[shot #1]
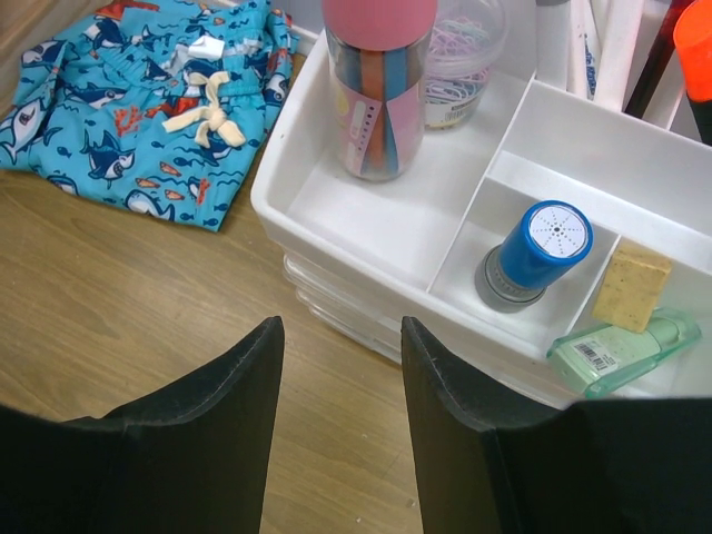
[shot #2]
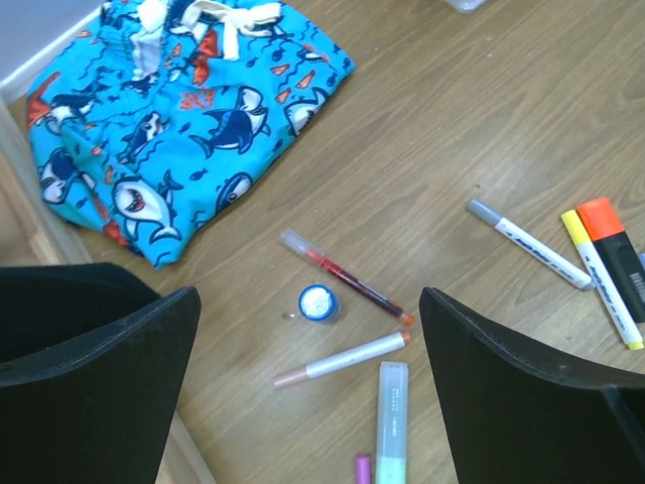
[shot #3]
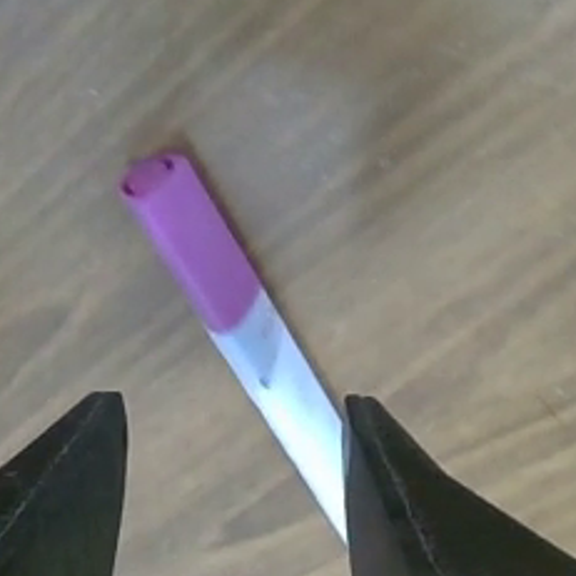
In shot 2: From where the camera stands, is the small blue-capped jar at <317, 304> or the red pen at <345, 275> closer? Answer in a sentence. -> The small blue-capped jar sits closer.
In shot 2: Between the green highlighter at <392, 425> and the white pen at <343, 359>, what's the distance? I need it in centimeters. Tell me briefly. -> roughly 6.4 centimeters
